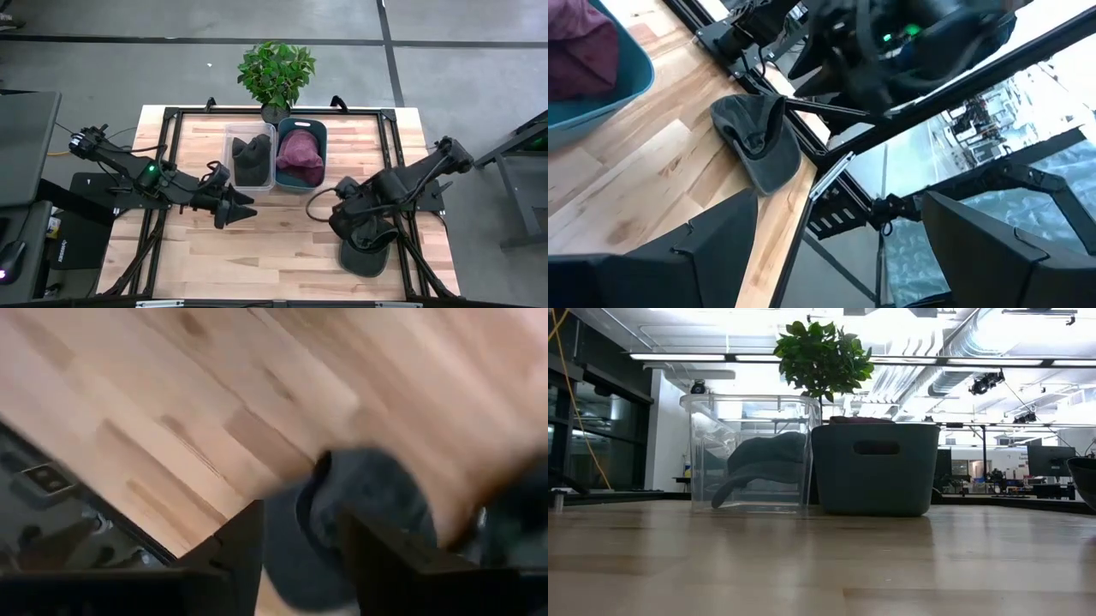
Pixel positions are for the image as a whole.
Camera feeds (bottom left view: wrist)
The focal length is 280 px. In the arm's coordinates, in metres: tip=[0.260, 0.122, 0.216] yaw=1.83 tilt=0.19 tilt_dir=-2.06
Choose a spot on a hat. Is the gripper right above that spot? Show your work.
Hat: at (377, 501)
Where the gripper would land: (315, 435)
Error right in the picture ≈ 0.075 m
Error up in the picture ≈ -0.076 m
Picture right, in the arm's axes = (cos(yaw), sin(yaw)) = (cos(1.83), sin(1.83)) = (-0.256, 0.967)
Picture up, in the arm's axes = (-sin(yaw), cos(yaw)) = (-0.967, -0.256)
Move = error right × picture right + error up × picture up = 0.075 × (-0.256, 0.967) + (-0.076) × (-0.967, -0.256) = (0.054, 0.092) m
Goal = tip + move = (0.260, 0.122) + (0.054, 0.092) = (0.314, 0.214) m
Length of the move = √(0.054² + 0.092²) = 0.107 m
Lined up (within 0.02 m)? 0.107 ≥ 0.02, so no
